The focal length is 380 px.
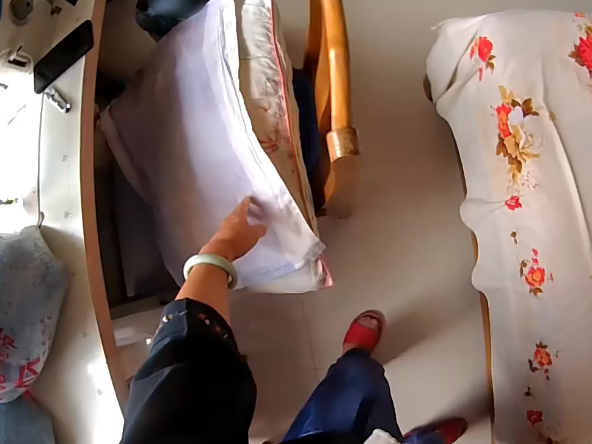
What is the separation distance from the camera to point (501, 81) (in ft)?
2.164

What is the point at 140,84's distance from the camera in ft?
2.555

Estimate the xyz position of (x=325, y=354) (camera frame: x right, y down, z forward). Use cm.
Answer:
(9.3, 44.2, 119.4)

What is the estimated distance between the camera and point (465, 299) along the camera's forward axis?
1135mm

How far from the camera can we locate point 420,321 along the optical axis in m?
1.120

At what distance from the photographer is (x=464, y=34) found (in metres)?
0.740

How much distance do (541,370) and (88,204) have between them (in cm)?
98.5

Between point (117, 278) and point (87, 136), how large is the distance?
2.343 ft

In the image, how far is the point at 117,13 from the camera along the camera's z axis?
130.1 centimetres

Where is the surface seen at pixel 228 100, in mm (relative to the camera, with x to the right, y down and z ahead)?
(-130, -223, 664)

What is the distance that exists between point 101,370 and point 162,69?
23.90 inches

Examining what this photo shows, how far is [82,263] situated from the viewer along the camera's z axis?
53.2 cm

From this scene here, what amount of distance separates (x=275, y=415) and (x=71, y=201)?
3.227 ft

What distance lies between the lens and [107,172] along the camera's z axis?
42.74 inches

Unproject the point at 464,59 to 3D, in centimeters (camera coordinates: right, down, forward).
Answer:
(39.4, -40.4, 78.4)

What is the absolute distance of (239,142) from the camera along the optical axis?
66.1 centimetres

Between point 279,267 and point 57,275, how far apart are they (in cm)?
40.5

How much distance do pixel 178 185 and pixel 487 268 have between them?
0.752m
